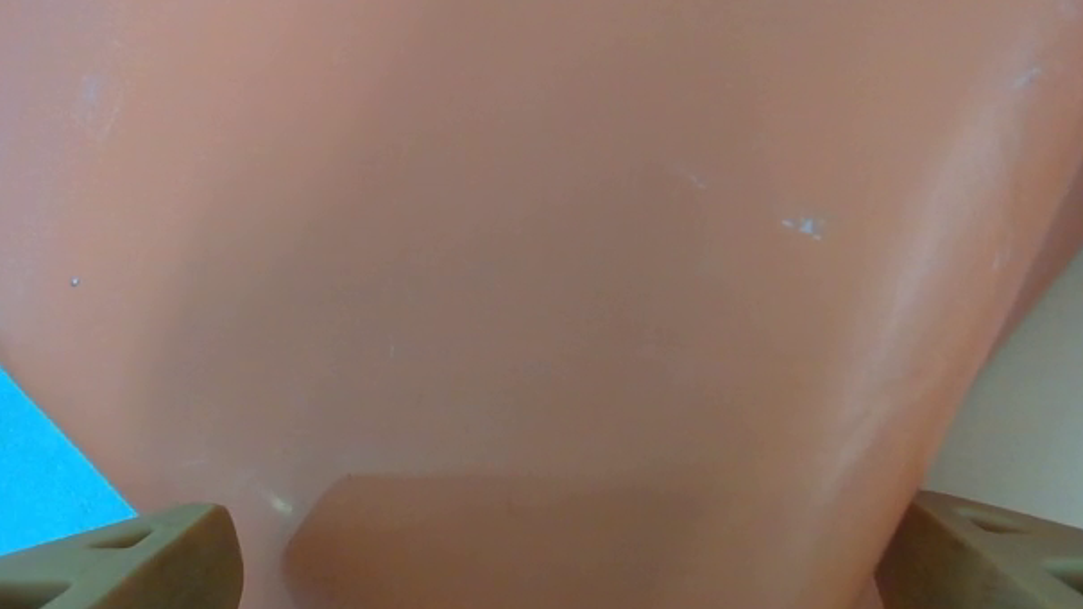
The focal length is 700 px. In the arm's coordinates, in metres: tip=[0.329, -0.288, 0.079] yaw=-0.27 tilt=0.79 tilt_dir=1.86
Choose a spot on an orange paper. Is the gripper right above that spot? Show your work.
Orange paper: pixel (552, 205)
Spot straight below the gripper: (550, 526)
Error right in the picture ~ 0.005 m
Error up in the picture ~ 0.042 m
Picture right, in the arm's axes = (cos(yaw), sin(yaw)) = (cos(-0.27), sin(-0.27)) = (0.964, -0.267)
Picture up, in the arm's axes = (-sin(yaw), cos(yaw)) = (0.267, 0.964)
Move = error right * picture right + error up * picture up = 0.005 * (0.964, -0.267) + 0.042 * (0.267, 0.964) = (0.016, 0.039) m
Target = tip + move = (0.329, -0.288) + (0.016, 0.039) = (0.345, -0.249) m
Length of the move = sqrt(0.016**2 + 0.039**2) = 0.042 m
Lined up (within 0.02 m)? 0.042 >= 0.02, so no
